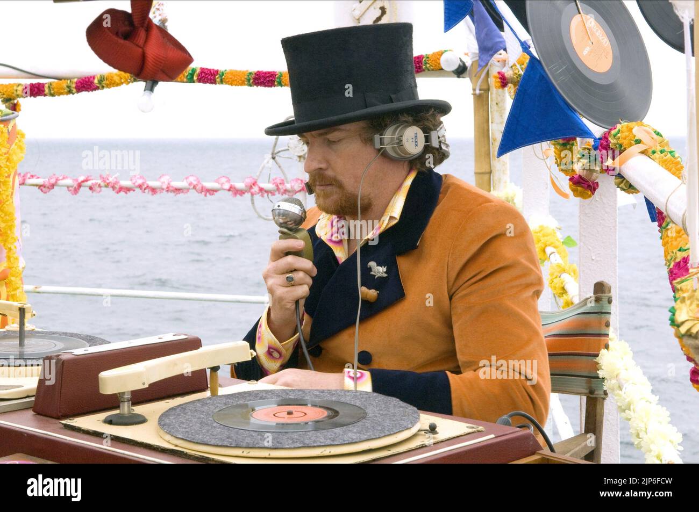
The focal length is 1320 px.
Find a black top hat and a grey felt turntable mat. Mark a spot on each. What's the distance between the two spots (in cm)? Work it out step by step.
Black top hat: at (355, 69), depth ≈ 215.1 cm
Grey felt turntable mat: at (223, 435), depth ≈ 147.0 cm
Gap across the image ≈ 52.7 cm
Depth gap = 215.1 − 147.0 = 68.1 cm
Straight-line distance = √(gap across the image² + depth gap²) = √(52.7² + 68.1²) = 86.1 cm
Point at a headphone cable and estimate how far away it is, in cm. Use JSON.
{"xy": [358, 267], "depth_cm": 199.9}
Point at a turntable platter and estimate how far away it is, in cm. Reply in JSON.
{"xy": [288, 423], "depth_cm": 151.1}
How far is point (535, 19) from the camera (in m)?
2.199
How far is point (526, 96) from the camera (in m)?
2.647
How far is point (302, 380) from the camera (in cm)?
191.6
